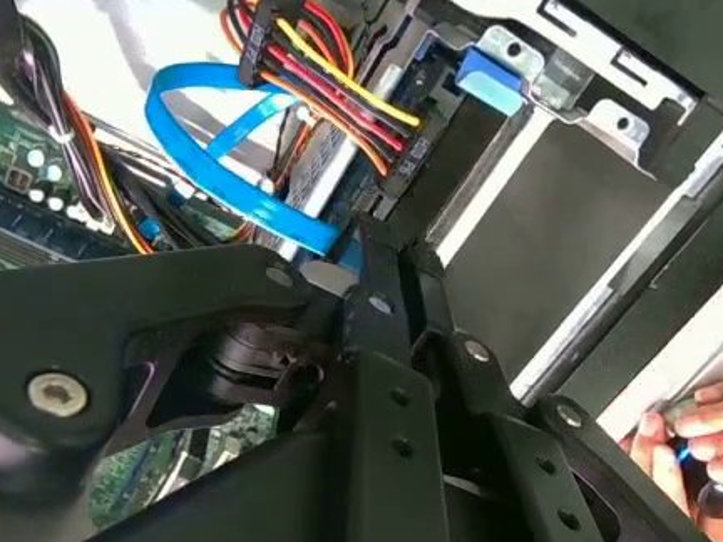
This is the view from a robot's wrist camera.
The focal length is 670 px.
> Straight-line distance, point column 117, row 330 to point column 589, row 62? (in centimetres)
13 centimetres
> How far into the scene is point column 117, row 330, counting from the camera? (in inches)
3 inches
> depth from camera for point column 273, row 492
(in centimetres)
8 centimetres
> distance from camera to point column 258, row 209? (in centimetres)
16 centimetres
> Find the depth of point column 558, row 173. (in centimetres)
28 centimetres
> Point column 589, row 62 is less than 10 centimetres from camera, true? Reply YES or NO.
NO
